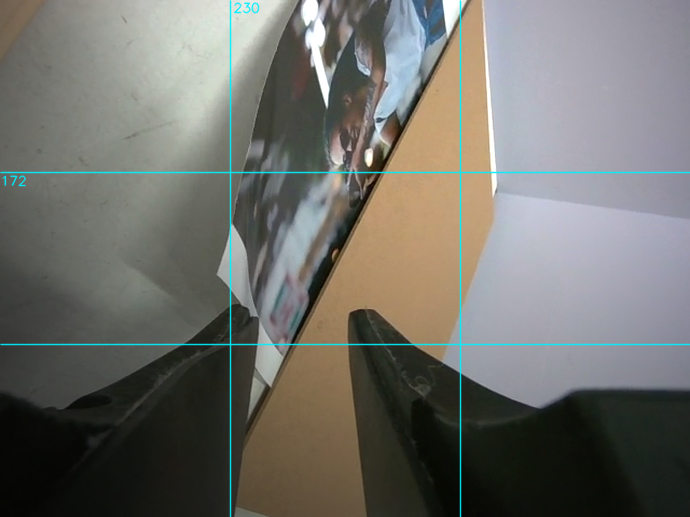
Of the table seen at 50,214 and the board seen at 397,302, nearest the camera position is the table.
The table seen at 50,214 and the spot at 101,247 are 19 millimeters apart.
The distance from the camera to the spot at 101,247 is 134 millimeters.
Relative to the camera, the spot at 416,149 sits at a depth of 336 millimeters.
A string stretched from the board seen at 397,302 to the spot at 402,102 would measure 148 millimeters.
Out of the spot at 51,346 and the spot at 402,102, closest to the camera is the spot at 51,346.
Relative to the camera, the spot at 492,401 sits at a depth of 76 millimeters.
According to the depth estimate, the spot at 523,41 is 475 millimeters from the camera.
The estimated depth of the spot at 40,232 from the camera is 117 millimeters.
